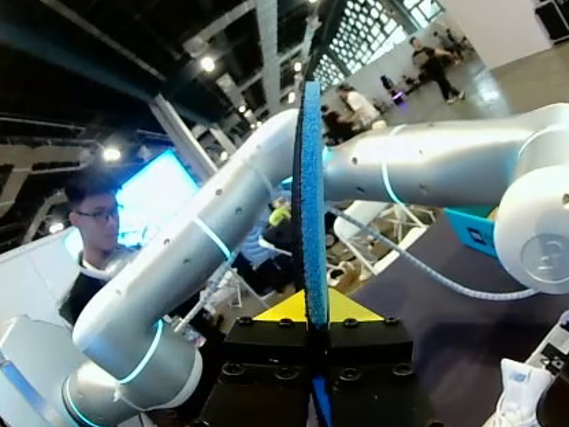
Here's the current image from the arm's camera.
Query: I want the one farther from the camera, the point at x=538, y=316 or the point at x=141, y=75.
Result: Between the point at x=538, y=316 and the point at x=141, y=75, the more distant from the lens is the point at x=141, y=75.
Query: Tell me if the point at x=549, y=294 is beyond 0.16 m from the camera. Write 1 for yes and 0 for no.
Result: 1
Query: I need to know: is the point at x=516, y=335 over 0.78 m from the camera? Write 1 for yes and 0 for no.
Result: 0
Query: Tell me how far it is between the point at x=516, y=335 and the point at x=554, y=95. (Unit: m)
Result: distance from the point at x=516, y=335 to the point at x=554, y=95 is roughly 3.41 m
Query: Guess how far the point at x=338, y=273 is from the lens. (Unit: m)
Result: The distance between the camera and the point at x=338, y=273 comes out to 2.75 m.
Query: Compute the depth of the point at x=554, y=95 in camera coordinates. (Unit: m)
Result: Relative to the camera, the point at x=554, y=95 sits at a depth of 1.96 m.
